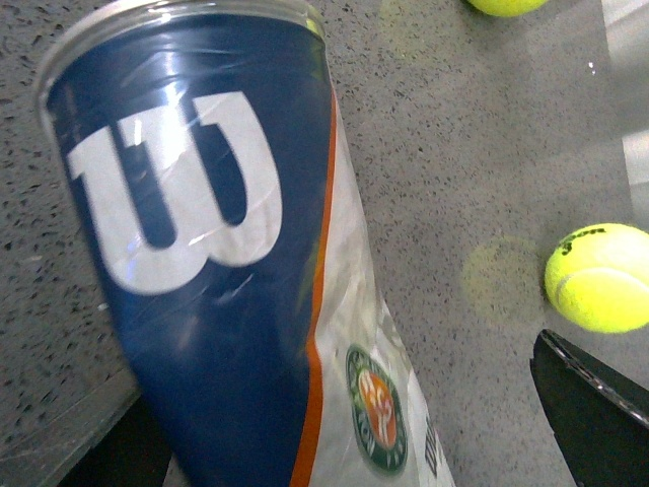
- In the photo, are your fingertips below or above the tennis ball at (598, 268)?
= below
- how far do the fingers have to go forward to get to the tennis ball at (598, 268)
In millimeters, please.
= 118
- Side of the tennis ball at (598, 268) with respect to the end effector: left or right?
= right
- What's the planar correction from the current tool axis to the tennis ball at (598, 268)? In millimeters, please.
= right: 149 and down: 55
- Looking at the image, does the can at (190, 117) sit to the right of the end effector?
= no
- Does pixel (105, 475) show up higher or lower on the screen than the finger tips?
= lower
